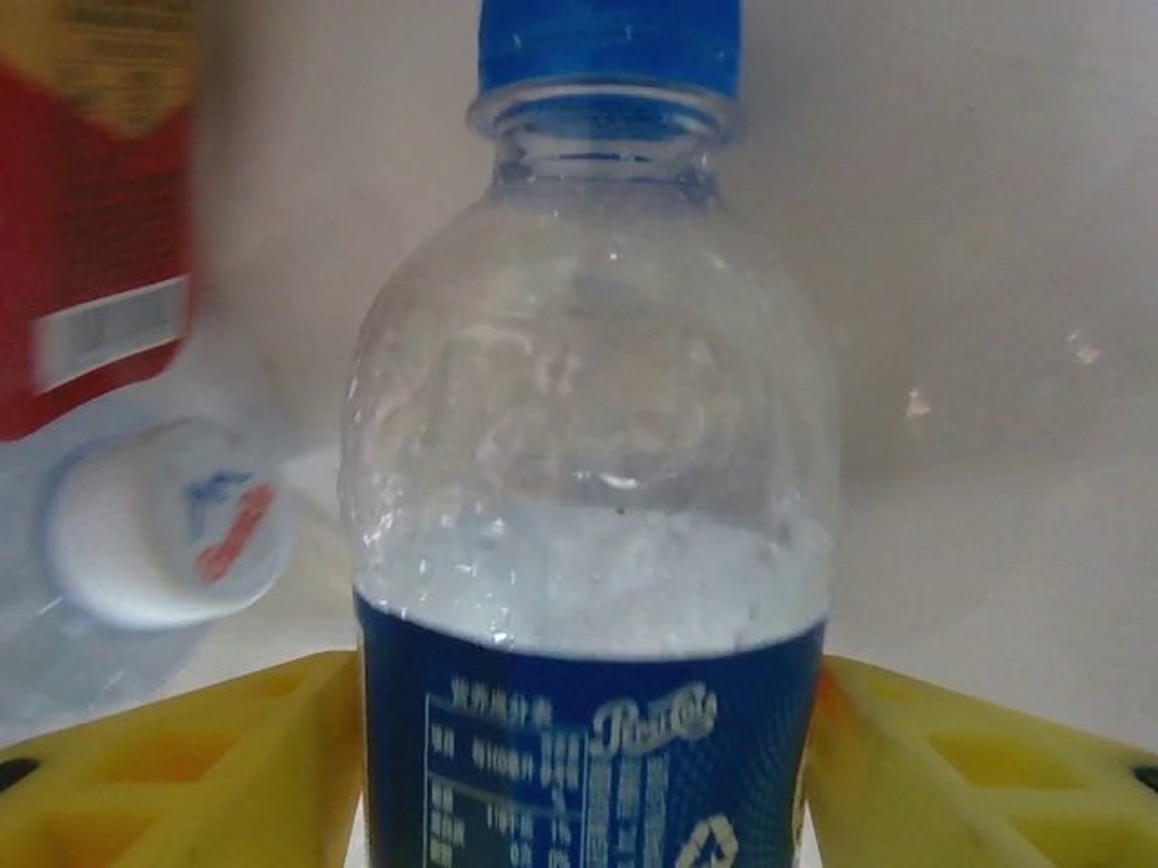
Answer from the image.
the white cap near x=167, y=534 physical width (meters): 0.036
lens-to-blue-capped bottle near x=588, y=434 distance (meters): 0.072
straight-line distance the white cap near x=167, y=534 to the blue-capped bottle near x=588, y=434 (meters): 0.069
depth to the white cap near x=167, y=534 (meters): 0.102
